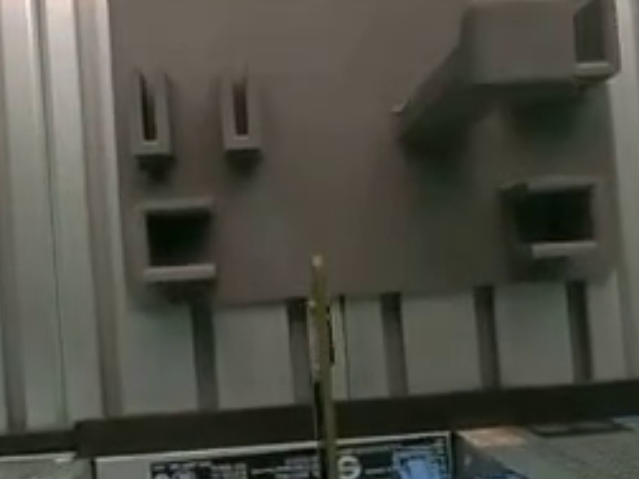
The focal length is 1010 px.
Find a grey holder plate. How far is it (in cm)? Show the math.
Pixel: (366, 19)
Edges: (113, 56), (614, 15)
Span in pixels = √((614 - 113)² + (56 - 15)²) = 503 px
Real span ≈ 20.1 cm
Distance = focal length × real span / span in pixels = 1010 × 20.1 / 503 = 40.4 cm
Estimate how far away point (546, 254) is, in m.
0.385
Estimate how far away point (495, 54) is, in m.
0.282
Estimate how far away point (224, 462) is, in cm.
40.0
